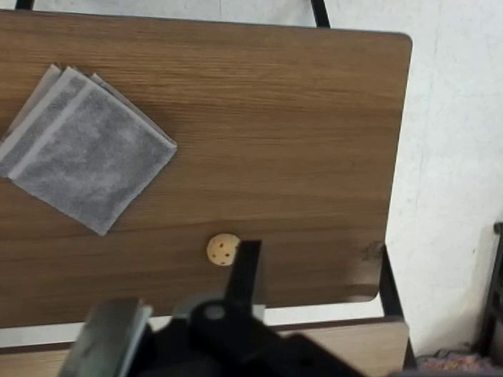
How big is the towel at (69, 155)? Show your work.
Real size ~ 17.9 cm
Endpoints: (34, 196), (123, 95)
Apparent size = sqrt((123 - 34)**2 + (196 - 95)**2) = 135 px
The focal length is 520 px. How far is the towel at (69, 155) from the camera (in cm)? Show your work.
Distance = focal length * real size / apparent size = 520 * 17.9 / 135 = 68.9 cm
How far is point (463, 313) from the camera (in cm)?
196.9
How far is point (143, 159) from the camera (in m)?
0.692
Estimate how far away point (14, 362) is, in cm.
66.1
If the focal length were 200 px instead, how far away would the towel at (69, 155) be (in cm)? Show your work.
Distance = focal length * real size / apparent size = 200 * 17.9 / 135 = 26.5 cm
